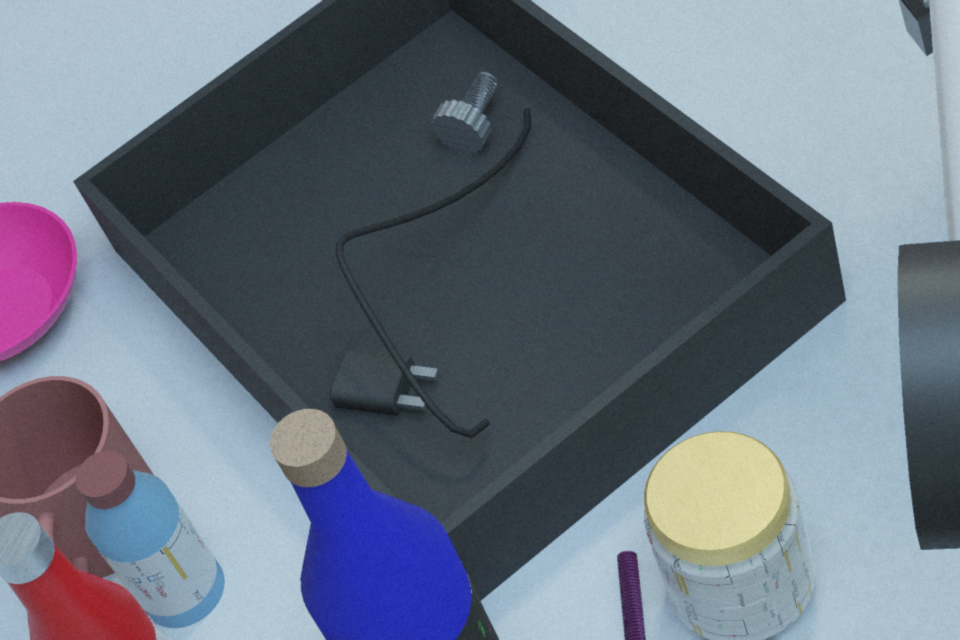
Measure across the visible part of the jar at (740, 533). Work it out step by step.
Real size ≈ 8.0 cm
Edge pixels: (654, 556), (803, 518)
Size in the image = sqrt((803 - 654)^2 + (556 - 518)^2) = 154 px
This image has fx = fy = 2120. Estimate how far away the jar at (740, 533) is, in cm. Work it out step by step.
Depth = focal length * real size / size in the image = 2120 * 8.0 / 154 = 110.1 cm
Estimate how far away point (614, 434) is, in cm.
119.8
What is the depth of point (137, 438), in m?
1.342
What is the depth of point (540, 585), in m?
1.205
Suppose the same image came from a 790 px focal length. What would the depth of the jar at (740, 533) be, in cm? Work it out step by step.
Depth = focal length * real size / size in the image = 790 * 8.0 / 154 = 41.0 cm
